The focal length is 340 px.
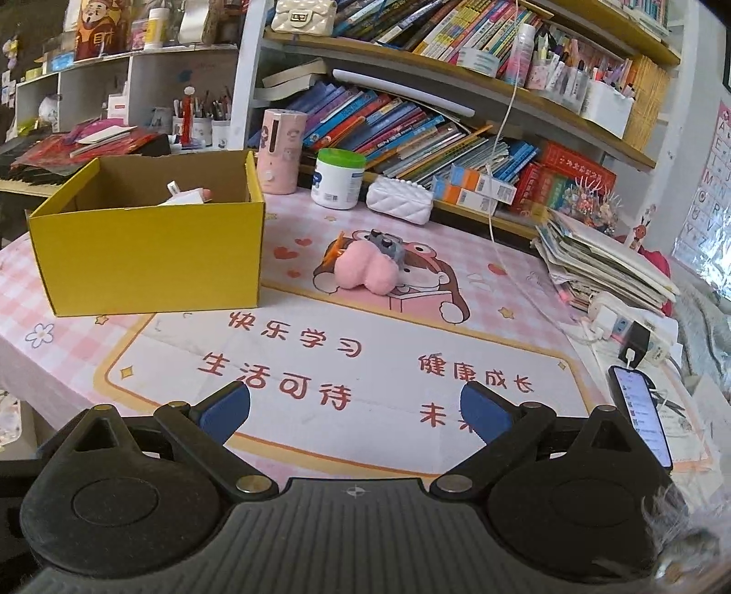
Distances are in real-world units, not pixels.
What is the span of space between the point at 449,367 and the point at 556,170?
630mm

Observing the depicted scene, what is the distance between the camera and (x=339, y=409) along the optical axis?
27.2cm

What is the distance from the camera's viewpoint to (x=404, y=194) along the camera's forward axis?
0.60 m

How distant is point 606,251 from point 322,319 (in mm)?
478

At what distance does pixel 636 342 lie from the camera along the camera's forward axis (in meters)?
0.38

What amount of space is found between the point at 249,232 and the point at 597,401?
44.1 centimetres

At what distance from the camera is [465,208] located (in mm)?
679

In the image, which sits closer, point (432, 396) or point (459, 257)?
point (432, 396)

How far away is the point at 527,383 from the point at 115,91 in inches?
58.32

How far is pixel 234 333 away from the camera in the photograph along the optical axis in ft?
1.03

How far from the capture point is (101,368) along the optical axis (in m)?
0.24

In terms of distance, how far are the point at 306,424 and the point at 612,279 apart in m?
0.55

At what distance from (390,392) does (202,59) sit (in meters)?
1.10

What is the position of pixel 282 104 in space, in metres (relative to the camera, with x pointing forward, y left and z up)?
(0.677, 0.161, 0.456)

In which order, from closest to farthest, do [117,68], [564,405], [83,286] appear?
1. [83,286]
2. [564,405]
3. [117,68]

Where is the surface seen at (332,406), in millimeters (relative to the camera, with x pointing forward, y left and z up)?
(273, 17, -85)

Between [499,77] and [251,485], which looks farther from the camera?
[499,77]

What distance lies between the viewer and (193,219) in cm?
26.6

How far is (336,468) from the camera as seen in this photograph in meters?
0.23

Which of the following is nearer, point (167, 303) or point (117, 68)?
point (167, 303)

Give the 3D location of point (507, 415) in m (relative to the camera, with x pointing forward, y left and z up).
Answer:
(0.093, -0.047, -0.034)

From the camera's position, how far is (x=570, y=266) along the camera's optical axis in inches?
19.39

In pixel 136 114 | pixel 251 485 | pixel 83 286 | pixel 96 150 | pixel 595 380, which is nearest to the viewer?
pixel 251 485
